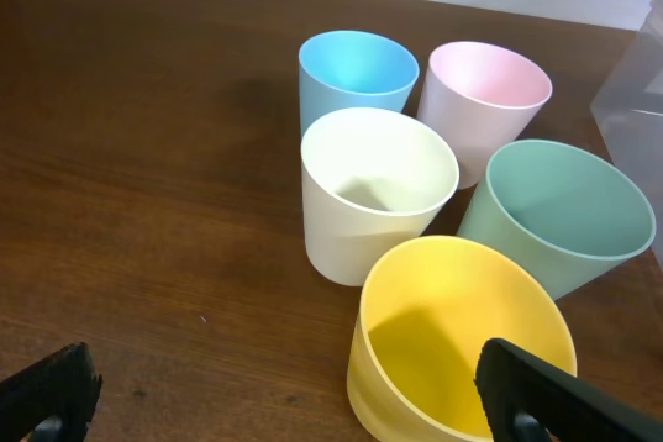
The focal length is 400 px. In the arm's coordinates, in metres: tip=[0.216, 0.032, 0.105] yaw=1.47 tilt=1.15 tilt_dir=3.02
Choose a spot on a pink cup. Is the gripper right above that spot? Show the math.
Pink cup: pixel (489, 89)
Where the gripper would land: below the image
Error right in the image ≈ 0.144 m
Error up in the image ≈ 0.223 m
Image right, in the arm's axes = (cos(yaw), sin(yaw)) = (cos(1.47), sin(1.47)) = (0.101, 0.995)
Image up, in the arm's axes = (-sin(yaw), cos(yaw)) = (-0.995, 0.101)
Move = error right * image right + error up * image up = 0.144 * (0.101, 0.995) + 0.223 * (-0.995, 0.101) = (-0.207, 0.166) m
Goal = tip + move = (0.216, 0.032) + (-0.207, 0.166) = (0.009, 0.198) m
Distance to move = sqrt((-0.207)^2 + 0.166^2) = 0.265 m
Lined up (within 0.02 m)? 0.265 >= 0.02, so no
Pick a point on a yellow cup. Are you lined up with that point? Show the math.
Yellow cup: pixel (451, 295)
Where the gripper would land: below the image
Error right in the image ≈ 0.078 m
Error up in the image ≈ 0.057 m
Image right, in the arm's axes = (cos(yaw), sin(yaw)) = (cos(1.47), sin(1.47)) = (0.101, 0.995)
Image up, in the arm's axes = (-sin(yaw), cos(yaw)) = (-0.995, 0.101)
Move = error right * image right + error up * image up = 0.078 * (0.101, 0.995) + 0.057 * (-0.995, 0.101) = (-0.049, 0.083) m
Goal = tip + move = (0.216, 0.032) + (-0.049, 0.083) = (0.167, 0.115) m
Distance to move = sqrt((-0.049)^2 + 0.083^2) = 0.096 m
Lined up (within 0.02 m)? 0.096 >= 0.02, so no
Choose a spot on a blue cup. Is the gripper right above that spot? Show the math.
Blue cup: pixel (357, 67)
Where the gripper would land: below the image
Error right in the image ≈ 0.049 m
Error up in the image ≈ 0.232 m
Image right, in the arm's axes = (cos(yaw), sin(yaw)) = (cos(1.47), sin(1.47)) = (0.101, 0.995)
Image up, in the arm's axes = (-sin(yaw), cos(yaw)) = (-0.995, 0.101)
Move = error right * image right + error up * image up = 0.049 * (0.101, 0.995) + 0.232 * (-0.995, 0.101) = (-0.226, 0.072) m
Goal = tip + move = (0.216, 0.032) + (-0.226, 0.072) = (-0.010, 0.104) m
Distance to move = sqrt((-0.226)^2 + 0.072^2) = 0.237 m
Lined up (within 0.02 m)? 0.237 >= 0.02, so no
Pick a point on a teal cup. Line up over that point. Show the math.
Teal cup: pixel (559, 212)
Where the gripper would land: below the image
Error right in the image ≈ 0.160 m
Error up in the image ≈ 0.118 m
Image right, in the arm's axes = (cos(yaw), sin(yaw)) = (cos(1.47), sin(1.47)) = (0.101, 0.995)
Image up, in the arm's axes = (-sin(yaw), cos(yaw)) = (-0.995, 0.101)
Move = error right * image right + error up * image up = 0.160 * (0.101, 0.995) + 0.118 * (-0.995, 0.101) = (-0.101, 0.171) m
Goal = tip + move = (0.216, 0.032) + (-0.101, 0.171) = (0.115, 0.203) m
Distance to move = sqrt((-0.101)^2 + 0.171^2) = 0.199 m
Already lined up (within 0.02 m)? 0.199 >= 0.02, so no
